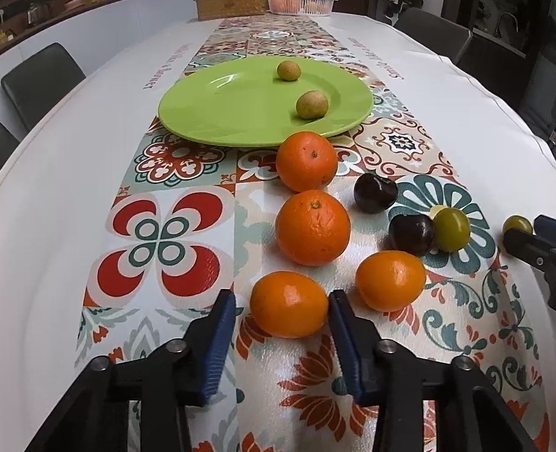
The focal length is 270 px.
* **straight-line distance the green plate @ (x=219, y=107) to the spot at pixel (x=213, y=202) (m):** 0.128
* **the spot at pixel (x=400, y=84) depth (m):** 0.313
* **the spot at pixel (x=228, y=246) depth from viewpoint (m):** 0.154
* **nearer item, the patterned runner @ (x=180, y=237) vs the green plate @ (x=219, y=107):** patterned runner
